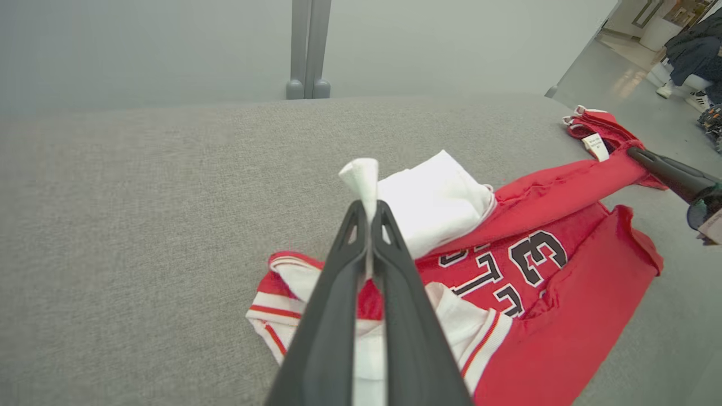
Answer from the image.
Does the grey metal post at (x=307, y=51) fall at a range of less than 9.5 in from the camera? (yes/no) no
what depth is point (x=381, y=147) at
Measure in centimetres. Its depth is about 32.4 cm.
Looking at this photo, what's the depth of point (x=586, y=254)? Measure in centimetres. Roughly 27.8 cm from the viewpoint.
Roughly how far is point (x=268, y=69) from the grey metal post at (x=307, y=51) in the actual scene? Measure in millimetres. 93 mm or so.
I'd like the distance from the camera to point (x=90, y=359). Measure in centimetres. Approximately 14.8 cm.
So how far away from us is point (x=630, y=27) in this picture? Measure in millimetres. That's 3471 mm.
